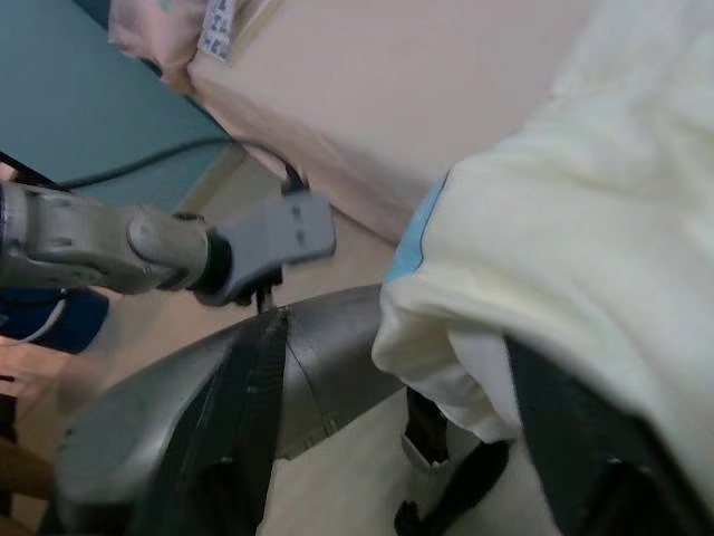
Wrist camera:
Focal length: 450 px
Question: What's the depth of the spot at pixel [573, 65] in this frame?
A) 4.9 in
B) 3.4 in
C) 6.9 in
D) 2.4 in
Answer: C

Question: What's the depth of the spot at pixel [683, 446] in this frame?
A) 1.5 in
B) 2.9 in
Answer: B

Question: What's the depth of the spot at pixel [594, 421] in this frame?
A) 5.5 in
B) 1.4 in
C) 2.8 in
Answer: C

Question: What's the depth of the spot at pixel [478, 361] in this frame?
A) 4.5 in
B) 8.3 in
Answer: A

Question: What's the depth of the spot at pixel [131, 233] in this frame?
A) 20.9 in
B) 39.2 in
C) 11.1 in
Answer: C

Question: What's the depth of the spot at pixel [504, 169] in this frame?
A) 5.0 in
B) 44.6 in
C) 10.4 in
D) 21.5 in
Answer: A

